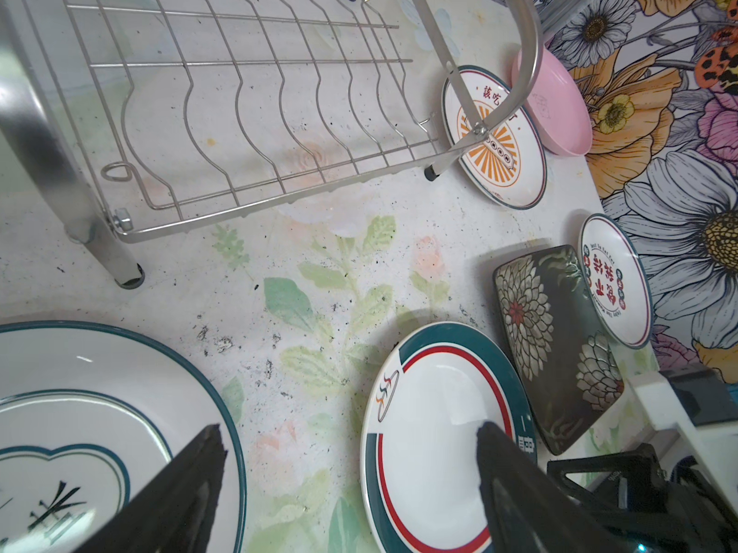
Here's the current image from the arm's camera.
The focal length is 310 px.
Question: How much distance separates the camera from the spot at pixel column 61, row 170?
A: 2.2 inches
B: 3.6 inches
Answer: B

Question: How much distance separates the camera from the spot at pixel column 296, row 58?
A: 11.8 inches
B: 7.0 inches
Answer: A

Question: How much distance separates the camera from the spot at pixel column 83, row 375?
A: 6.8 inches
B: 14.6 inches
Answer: A

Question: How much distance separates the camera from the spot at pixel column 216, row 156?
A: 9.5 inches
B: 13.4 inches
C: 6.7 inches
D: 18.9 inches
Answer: A

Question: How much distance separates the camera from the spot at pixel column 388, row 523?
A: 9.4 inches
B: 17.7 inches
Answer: A

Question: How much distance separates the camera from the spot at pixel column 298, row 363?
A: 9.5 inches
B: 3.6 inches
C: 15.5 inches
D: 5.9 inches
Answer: A

